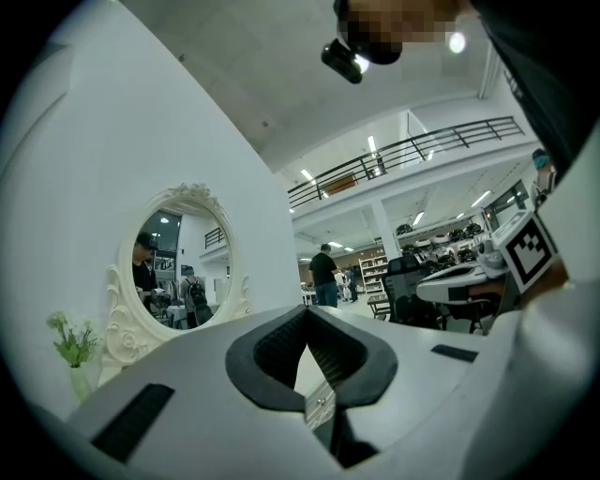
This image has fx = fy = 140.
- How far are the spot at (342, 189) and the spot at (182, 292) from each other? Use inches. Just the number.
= 134.0
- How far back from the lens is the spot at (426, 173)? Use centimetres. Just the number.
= 218.2
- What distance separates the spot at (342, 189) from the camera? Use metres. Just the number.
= 3.199
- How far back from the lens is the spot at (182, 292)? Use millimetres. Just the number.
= 449
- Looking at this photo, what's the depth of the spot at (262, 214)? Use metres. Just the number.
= 1.010
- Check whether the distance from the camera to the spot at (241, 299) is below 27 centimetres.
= No
